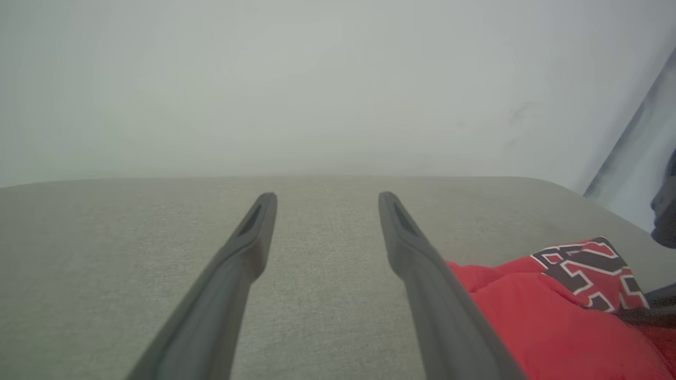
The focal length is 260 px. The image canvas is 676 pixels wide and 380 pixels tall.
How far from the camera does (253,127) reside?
0.57 metres

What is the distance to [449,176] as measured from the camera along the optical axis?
771mm

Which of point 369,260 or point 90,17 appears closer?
point 369,260

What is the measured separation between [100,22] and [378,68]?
1.715ft

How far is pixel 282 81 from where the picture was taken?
53.8 centimetres

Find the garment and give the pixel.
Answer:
[539, 326]

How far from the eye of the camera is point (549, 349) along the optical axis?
18.3 centimetres

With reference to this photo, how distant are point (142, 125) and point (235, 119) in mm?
184

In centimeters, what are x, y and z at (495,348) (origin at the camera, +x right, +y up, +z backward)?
(3.3, -3.5, -5.2)

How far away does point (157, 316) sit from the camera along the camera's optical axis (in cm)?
19.4

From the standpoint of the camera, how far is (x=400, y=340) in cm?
20.5

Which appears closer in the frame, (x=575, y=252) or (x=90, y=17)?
(x=575, y=252)

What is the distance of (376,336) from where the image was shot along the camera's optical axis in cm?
20.4

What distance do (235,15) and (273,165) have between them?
0.31m

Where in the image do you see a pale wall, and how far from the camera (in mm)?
(316, 79), 552 mm

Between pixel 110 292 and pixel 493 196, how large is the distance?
0.53 meters

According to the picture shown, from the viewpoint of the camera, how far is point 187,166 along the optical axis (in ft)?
1.89

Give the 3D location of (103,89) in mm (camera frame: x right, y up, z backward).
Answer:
(-444, 173, -471)
